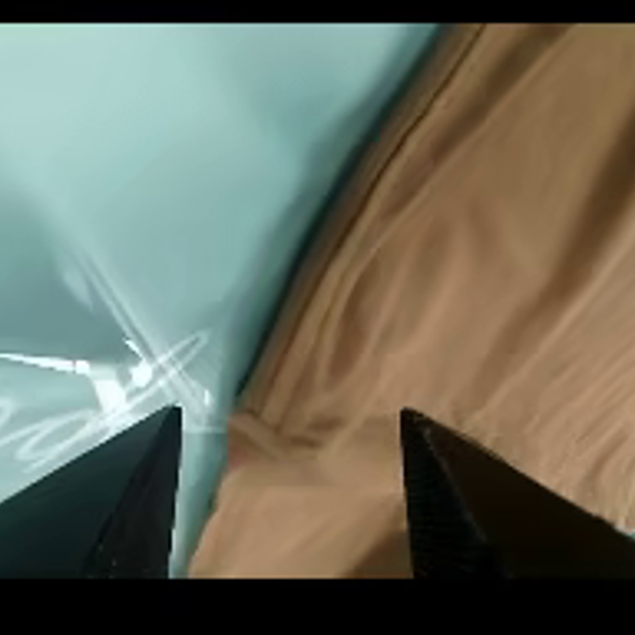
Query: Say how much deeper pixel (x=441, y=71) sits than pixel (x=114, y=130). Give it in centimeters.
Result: 3.8 cm
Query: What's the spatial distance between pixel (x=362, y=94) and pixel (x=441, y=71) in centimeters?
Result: 2.1 cm
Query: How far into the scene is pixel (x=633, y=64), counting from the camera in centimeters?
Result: 20.8 cm
